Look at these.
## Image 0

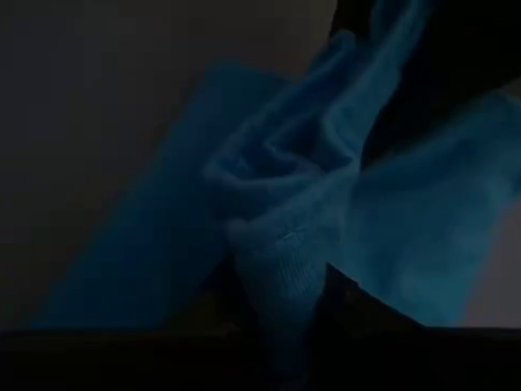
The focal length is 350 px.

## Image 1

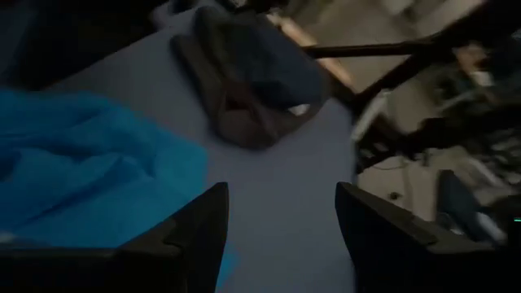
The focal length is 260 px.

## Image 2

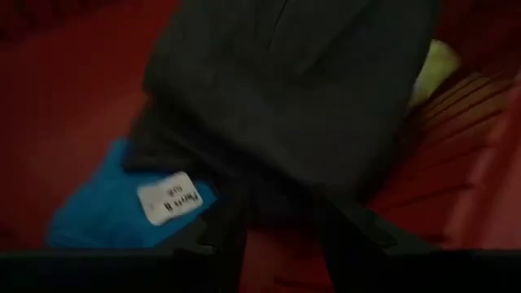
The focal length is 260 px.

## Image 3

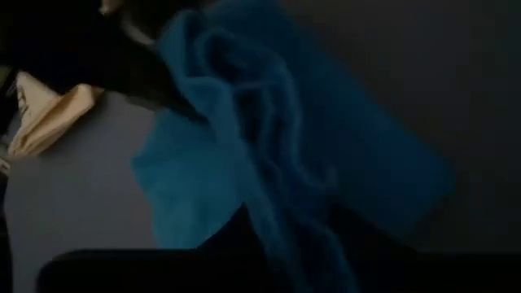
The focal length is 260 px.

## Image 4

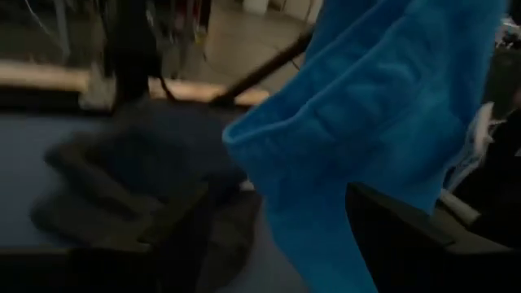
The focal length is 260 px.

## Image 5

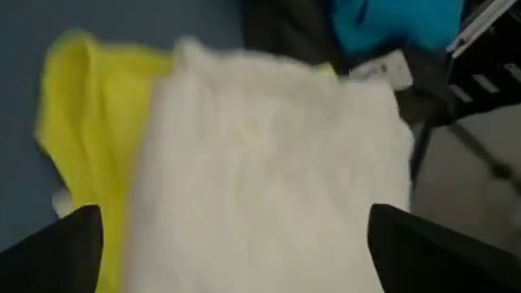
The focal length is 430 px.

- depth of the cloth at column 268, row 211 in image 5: 26 centimetres.
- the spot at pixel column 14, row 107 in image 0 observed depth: 12 centimetres.
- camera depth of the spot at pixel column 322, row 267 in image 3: 8 centimetres.
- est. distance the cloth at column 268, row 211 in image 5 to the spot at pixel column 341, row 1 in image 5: 28 centimetres.
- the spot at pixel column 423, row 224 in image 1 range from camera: 7 centimetres.
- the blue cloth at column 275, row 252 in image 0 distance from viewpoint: 7 centimetres.
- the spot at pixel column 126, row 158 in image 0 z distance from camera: 13 centimetres.
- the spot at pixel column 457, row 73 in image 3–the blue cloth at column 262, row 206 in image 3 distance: 11 centimetres.
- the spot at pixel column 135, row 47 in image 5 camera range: 33 centimetres.
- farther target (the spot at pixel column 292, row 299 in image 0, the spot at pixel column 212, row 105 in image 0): The spot at pixel column 212, row 105 in image 0.
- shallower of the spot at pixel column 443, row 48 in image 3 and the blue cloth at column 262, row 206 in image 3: The blue cloth at column 262, row 206 in image 3.
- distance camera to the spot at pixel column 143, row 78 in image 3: 12 centimetres.
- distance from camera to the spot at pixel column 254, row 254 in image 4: 33 centimetres.
